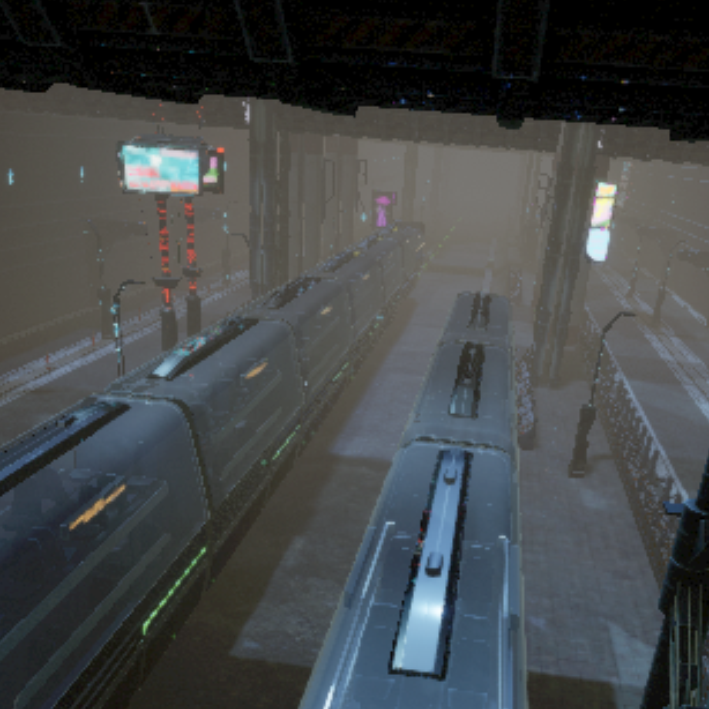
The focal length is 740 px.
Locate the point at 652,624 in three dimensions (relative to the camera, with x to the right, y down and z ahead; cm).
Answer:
(709, 639, 1633)

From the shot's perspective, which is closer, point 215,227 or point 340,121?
point 340,121

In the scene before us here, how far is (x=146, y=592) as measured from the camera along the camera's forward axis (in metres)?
13.3

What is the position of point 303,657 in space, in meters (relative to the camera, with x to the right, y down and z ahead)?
(-1.20, 7.06, 16.37)

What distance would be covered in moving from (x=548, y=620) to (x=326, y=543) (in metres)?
7.58

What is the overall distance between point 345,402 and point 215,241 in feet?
117

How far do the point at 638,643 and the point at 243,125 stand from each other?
90.9 feet

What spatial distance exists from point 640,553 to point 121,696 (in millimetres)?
14177

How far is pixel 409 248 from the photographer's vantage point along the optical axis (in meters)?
56.1

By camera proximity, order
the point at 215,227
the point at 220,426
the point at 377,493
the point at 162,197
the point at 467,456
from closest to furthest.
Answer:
1. the point at 467,456
2. the point at 220,426
3. the point at 377,493
4. the point at 162,197
5. the point at 215,227

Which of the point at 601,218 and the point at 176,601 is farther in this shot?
the point at 601,218

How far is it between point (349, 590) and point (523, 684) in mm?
6912

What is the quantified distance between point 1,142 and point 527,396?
27.0 m

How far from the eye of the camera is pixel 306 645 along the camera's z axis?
55.1 feet

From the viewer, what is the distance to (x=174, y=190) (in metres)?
26.7

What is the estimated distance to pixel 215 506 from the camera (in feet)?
55.1

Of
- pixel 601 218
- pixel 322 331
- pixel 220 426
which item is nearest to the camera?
pixel 220 426

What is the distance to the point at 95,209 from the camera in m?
46.4

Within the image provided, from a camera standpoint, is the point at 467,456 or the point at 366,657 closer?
the point at 366,657

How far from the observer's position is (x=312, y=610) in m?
18.2

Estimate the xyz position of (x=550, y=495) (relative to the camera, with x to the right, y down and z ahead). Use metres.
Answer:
(6.38, 4.59, 23.22)

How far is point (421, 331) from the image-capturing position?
50.0 m

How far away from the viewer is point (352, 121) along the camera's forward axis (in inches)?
1313
